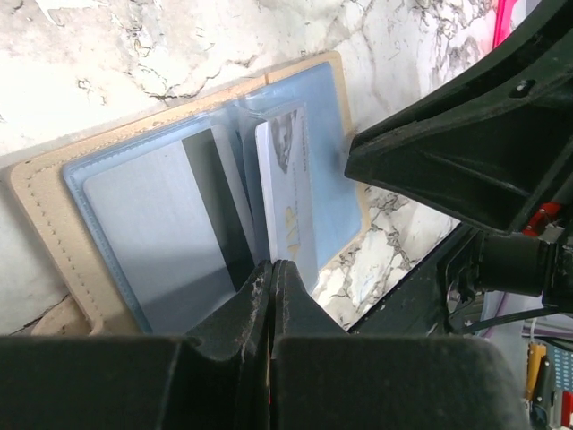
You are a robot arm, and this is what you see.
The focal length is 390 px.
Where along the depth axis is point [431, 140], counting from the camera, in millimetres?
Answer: It's roughly 169 millimetres from the lens.
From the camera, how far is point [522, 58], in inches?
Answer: I'd estimate 6.2 inches.
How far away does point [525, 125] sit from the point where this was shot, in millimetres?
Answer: Approximately 153 millimetres.
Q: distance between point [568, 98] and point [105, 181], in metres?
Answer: ~0.162 metres
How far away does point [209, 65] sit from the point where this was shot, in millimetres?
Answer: Looks like 149 millimetres.
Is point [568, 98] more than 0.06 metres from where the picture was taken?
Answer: yep
